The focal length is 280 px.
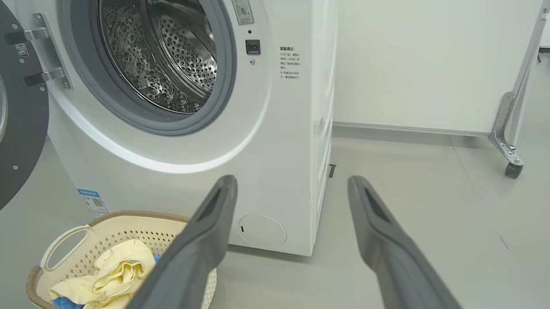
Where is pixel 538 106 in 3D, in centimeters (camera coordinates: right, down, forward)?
(138.3, -25.3, 145.8)

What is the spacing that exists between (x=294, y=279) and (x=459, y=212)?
0.526 metres

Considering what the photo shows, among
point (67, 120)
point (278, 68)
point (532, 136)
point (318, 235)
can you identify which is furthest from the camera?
point (532, 136)

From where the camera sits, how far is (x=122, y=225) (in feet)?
2.013

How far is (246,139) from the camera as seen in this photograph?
523 millimetres

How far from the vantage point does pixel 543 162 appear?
0.995m

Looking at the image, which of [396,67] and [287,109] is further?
[396,67]

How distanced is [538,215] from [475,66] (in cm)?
50.4

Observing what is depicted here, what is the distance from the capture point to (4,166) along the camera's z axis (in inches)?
18.82

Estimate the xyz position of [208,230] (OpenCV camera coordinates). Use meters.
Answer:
(-0.020, 0.023, 0.084)

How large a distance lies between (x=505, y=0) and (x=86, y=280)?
1283 mm

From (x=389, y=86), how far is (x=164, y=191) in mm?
838

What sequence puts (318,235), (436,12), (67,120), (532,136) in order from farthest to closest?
(532,136)
(436,12)
(318,235)
(67,120)

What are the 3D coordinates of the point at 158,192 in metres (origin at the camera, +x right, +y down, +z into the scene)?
(-0.261, 0.085, 0.633)

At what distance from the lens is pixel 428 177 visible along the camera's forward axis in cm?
94.6

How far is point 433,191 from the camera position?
876 millimetres

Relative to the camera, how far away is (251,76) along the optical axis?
478mm

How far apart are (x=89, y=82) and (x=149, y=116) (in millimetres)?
125

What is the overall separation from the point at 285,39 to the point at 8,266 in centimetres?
86.4

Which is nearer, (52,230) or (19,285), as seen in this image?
(19,285)

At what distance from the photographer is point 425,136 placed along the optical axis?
3.968 feet

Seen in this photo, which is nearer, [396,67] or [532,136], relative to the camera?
[396,67]

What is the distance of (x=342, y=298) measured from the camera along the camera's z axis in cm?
57.2
